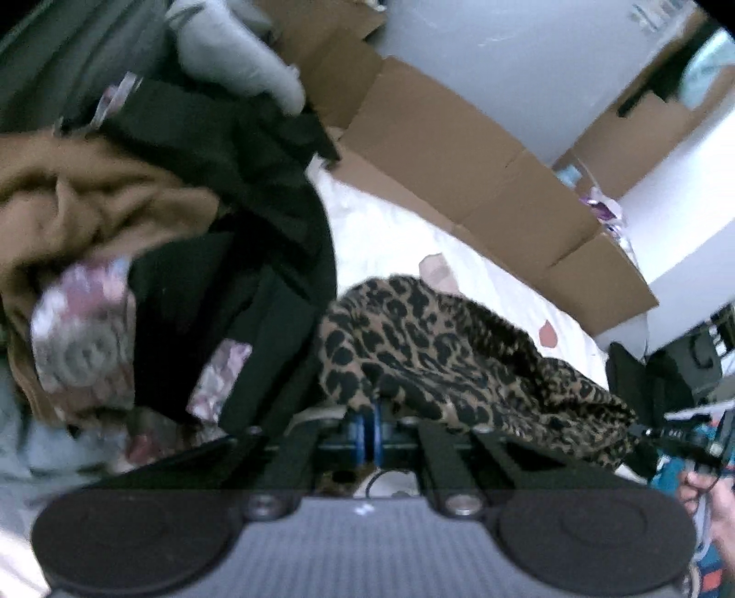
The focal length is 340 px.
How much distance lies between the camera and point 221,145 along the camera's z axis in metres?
0.241

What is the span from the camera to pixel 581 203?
523 mm

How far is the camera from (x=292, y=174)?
1.133 feet

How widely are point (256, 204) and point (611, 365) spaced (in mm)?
756

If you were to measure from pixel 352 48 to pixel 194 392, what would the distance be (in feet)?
1.858

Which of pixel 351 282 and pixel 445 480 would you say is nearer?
pixel 445 480

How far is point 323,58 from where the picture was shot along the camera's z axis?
471mm

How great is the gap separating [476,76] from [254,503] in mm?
630

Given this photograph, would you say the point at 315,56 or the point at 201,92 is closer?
the point at 201,92

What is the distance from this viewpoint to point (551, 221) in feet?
1.878

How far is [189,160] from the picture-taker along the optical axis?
214mm

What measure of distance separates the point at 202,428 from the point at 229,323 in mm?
87

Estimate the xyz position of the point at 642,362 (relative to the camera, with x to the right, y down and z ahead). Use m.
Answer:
(0.727, 0.122, 0.685)

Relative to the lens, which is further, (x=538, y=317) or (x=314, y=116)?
(x=538, y=317)

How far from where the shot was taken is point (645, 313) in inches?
24.16

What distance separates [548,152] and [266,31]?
22.52 inches

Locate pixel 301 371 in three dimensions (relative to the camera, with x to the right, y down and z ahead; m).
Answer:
(-0.052, 0.043, 0.266)

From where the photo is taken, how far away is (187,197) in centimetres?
21.4

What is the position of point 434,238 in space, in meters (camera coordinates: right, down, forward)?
(0.109, -0.125, 0.536)

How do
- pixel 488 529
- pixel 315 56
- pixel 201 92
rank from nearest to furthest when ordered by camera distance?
pixel 488 529 < pixel 201 92 < pixel 315 56

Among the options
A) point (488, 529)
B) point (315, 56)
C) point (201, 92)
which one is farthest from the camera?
point (315, 56)

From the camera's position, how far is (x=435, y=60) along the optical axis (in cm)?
45.1

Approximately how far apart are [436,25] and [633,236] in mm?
672
